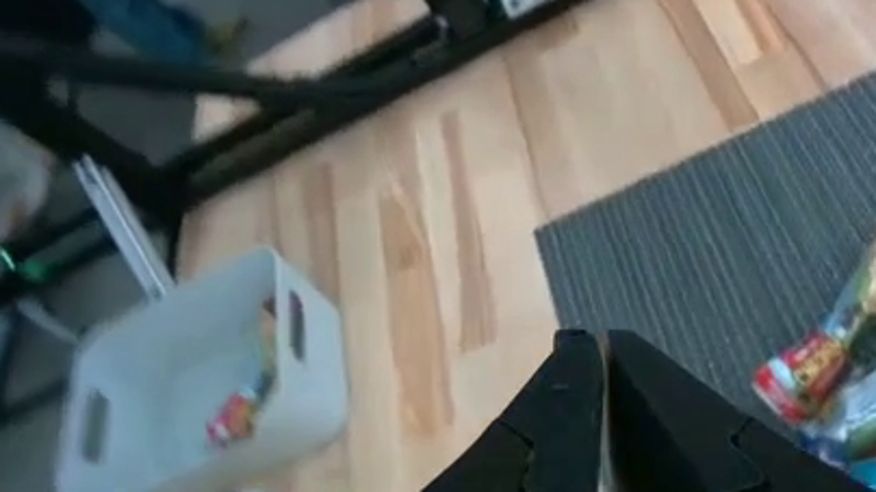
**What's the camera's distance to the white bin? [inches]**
Relative to the camera, the white bin sits at a depth of 22.6 inches.

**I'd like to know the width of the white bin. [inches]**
The estimated width of the white bin is 8.5 inches.

